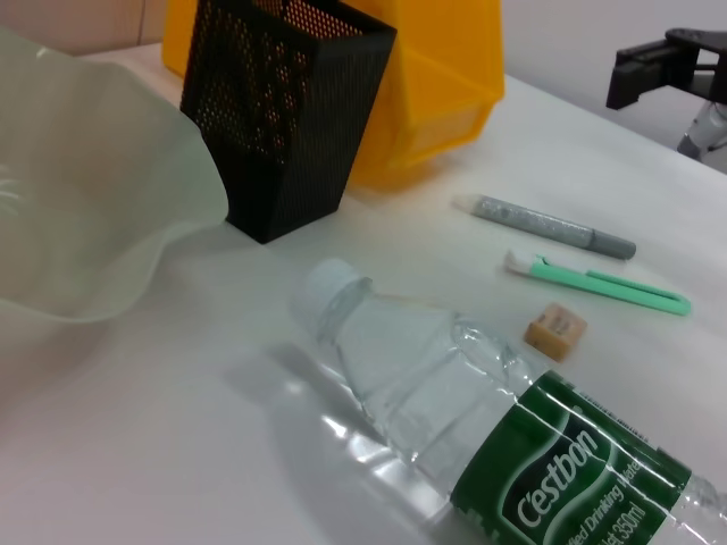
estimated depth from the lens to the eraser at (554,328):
355 millimetres.
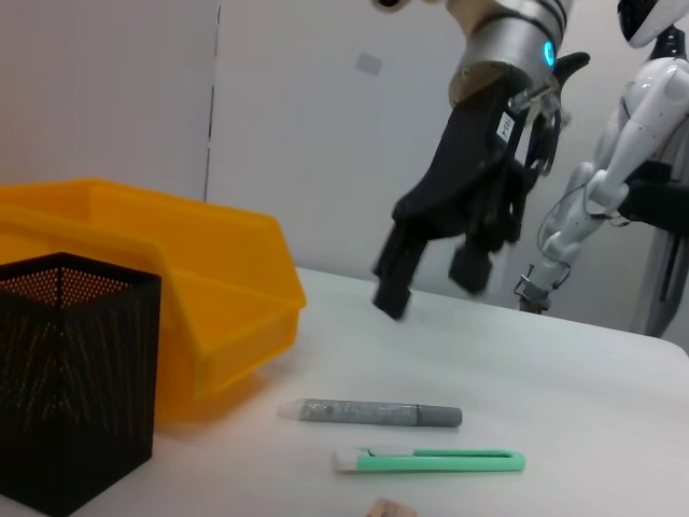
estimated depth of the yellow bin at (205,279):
533 millimetres.
